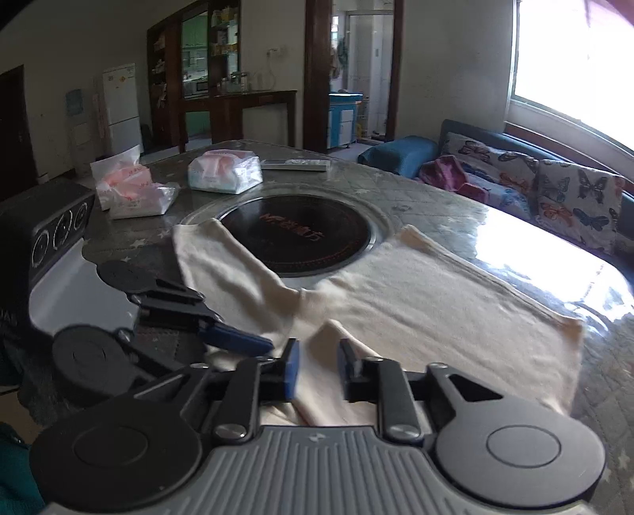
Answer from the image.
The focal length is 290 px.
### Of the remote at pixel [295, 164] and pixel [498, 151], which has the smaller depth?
the remote at pixel [295, 164]

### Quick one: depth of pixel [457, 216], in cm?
about 46.7 cm

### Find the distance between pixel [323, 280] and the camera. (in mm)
about 294 mm

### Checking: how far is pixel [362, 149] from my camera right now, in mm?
about 3343 mm

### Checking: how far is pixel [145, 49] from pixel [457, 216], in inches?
about 200.2 in

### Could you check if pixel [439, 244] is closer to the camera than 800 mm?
yes

